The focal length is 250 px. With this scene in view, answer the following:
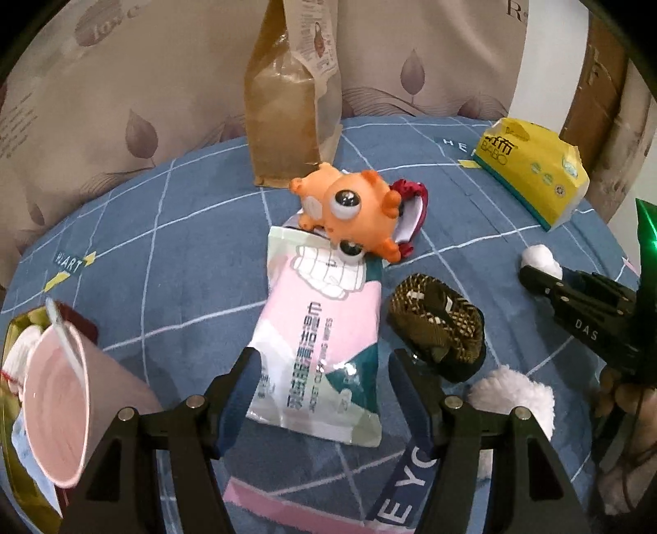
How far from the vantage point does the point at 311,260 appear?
152mm

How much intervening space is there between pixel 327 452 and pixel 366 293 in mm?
98

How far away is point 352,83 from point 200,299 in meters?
0.372

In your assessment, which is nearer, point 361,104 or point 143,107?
point 143,107

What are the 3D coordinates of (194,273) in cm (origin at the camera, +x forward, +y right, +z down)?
(19.2, -10.9, -0.8)

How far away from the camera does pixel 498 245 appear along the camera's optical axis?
201 millimetres

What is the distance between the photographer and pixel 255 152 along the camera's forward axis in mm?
214

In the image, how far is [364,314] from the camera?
5.44 inches

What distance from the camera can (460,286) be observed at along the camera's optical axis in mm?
178

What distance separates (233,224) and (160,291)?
92mm

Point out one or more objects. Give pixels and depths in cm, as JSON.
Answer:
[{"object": "brown patterned roll", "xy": [437, 329], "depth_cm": 13.5}, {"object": "orange toy", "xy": [349, 213], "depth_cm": 13.1}, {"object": "pink-and-green wipes pouch", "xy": [316, 337], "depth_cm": 12.8}]

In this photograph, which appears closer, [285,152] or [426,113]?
[285,152]

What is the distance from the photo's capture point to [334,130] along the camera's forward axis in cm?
24.3

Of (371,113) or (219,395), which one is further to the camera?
(371,113)

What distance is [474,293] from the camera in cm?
17.4

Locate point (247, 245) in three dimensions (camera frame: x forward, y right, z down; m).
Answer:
(0.206, -0.065, -0.032)

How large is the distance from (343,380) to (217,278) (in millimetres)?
129

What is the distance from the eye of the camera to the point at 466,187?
0.815 feet
